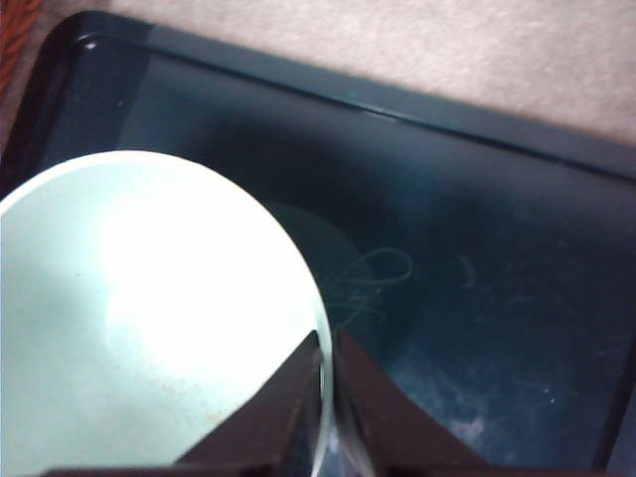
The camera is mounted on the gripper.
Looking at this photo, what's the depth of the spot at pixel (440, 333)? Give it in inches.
6.2 inches.
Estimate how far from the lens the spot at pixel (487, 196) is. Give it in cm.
The spot at pixel (487, 196) sits about 15.8 centimetres away.
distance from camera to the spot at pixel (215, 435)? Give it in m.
Roughly 0.074 metres from the viewpoint.
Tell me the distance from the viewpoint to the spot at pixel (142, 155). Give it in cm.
Around 12.0 centimetres.
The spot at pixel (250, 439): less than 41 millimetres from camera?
No.
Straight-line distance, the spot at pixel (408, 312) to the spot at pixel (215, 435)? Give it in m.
Somewhere around 0.099 metres.
